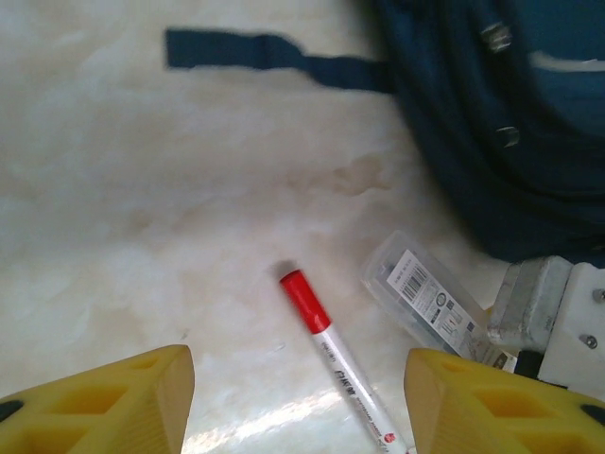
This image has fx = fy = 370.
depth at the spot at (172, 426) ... 3.2 inches
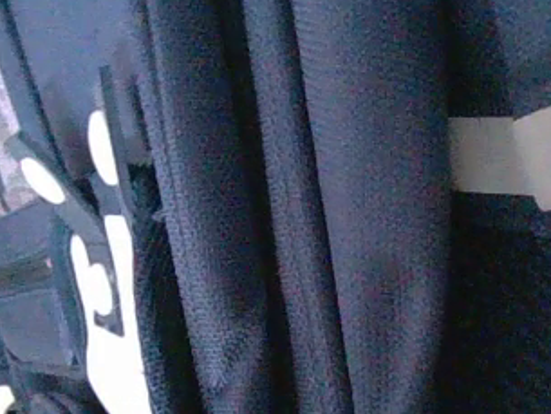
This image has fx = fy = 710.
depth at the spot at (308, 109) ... 3.7 inches
